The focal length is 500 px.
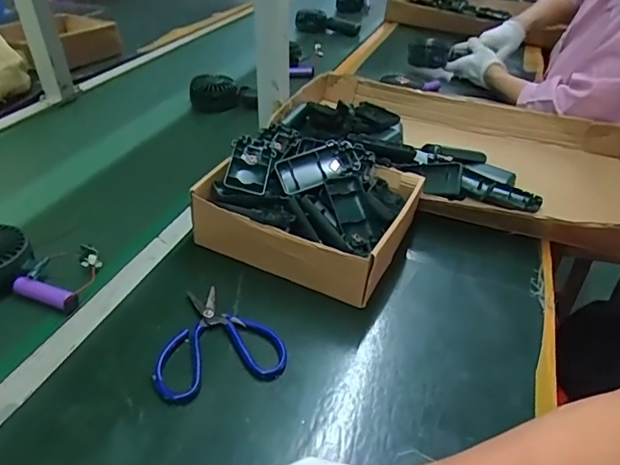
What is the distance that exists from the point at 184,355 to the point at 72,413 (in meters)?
0.095

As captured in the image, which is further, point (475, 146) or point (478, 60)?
point (478, 60)

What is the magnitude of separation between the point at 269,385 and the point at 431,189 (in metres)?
0.313

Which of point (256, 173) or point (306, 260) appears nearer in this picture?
point (306, 260)

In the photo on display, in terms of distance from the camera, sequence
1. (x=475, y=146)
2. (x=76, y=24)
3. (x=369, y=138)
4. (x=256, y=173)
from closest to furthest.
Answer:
(x=256, y=173), (x=369, y=138), (x=475, y=146), (x=76, y=24)

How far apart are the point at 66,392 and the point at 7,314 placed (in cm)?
14.2

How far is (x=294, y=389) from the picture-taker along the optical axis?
422 millimetres

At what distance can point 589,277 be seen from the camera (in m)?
1.274

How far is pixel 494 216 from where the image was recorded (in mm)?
602

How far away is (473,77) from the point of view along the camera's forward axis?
3.416 ft

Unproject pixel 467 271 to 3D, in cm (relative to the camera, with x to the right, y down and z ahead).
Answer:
(17.6, 4.4, 55.6)

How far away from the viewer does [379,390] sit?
42.5 cm

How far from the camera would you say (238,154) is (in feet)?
1.902

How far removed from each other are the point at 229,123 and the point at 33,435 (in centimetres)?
64.7

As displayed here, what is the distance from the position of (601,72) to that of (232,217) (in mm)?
644

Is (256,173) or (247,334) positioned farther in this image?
(256,173)

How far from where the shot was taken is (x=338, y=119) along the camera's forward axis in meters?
0.763

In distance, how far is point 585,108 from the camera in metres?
0.790

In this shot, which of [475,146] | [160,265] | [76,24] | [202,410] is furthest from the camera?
[76,24]

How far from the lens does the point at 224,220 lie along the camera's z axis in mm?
508

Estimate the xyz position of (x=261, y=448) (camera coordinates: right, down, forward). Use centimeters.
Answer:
(-3.7, 16.5, 38.0)

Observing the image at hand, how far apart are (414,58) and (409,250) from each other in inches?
25.08

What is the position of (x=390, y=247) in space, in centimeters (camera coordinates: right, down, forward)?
(9.3, 1.7, 57.6)
